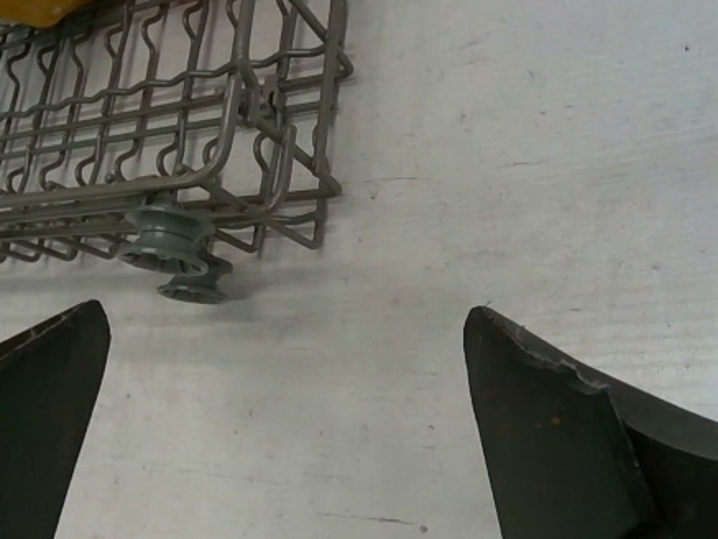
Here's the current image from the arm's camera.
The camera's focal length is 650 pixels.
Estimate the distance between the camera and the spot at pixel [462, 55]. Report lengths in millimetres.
274
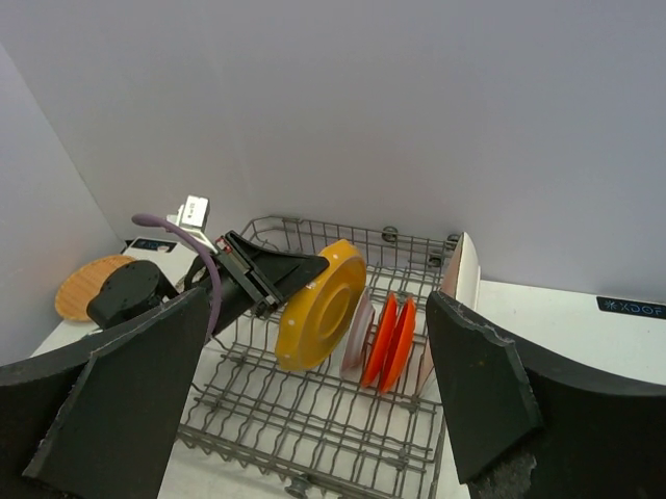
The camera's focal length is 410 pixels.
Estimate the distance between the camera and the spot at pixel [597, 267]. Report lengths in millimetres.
699
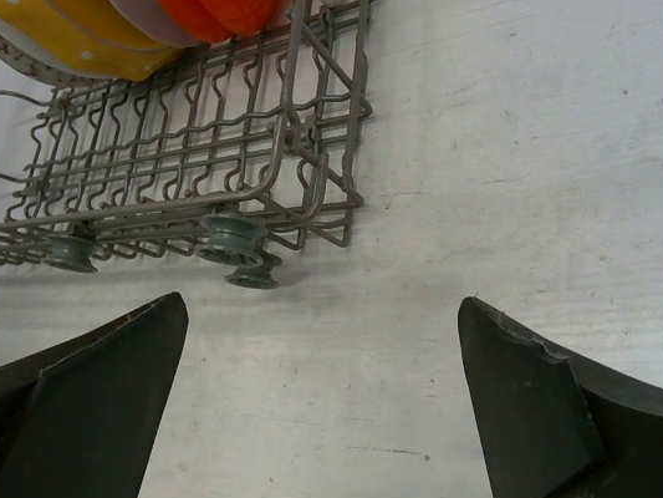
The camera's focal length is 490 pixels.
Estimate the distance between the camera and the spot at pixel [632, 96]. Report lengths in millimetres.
223
